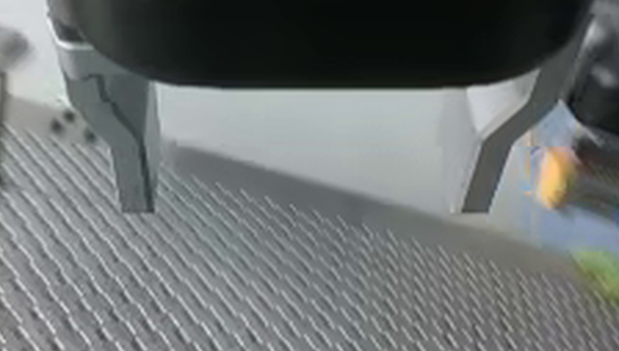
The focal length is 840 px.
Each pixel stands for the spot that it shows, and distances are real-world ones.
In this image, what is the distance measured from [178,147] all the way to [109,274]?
0.218 metres

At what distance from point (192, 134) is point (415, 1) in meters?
1.140

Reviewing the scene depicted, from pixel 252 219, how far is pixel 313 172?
58.1 centimetres

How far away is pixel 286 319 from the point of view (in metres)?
0.524

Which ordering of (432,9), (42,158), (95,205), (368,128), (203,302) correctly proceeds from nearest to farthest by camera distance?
(432,9)
(203,302)
(95,205)
(42,158)
(368,128)

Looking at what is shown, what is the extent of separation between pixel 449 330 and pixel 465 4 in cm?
49.8

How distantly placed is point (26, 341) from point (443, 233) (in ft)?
1.200

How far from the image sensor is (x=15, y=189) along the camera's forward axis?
577 mm

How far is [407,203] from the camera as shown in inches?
47.64

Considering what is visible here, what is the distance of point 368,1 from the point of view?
0.085 meters

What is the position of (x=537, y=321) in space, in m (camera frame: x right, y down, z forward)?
(0.158, 0.102, 0.606)

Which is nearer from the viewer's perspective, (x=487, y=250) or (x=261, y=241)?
(x=261, y=241)

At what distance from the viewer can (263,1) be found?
0.084 m

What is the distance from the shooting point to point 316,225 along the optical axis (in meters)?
0.649

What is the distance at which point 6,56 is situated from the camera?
0.504 metres

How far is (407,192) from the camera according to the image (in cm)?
120.2

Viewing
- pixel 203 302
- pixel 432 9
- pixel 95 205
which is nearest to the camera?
pixel 432 9

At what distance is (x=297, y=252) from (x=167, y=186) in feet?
0.384

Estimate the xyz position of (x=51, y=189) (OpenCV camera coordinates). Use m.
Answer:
(-0.185, 0.010, 0.591)

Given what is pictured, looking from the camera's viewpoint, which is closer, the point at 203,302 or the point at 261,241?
the point at 203,302

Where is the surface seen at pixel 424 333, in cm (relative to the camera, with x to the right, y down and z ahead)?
(7.3, 10.1, 55.2)

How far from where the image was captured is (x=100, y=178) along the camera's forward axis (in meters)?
0.624

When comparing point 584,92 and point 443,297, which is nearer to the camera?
point 584,92
